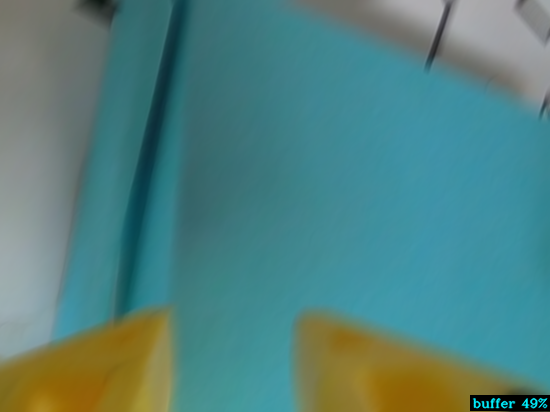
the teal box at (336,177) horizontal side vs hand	right
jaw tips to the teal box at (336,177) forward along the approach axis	0.059 m
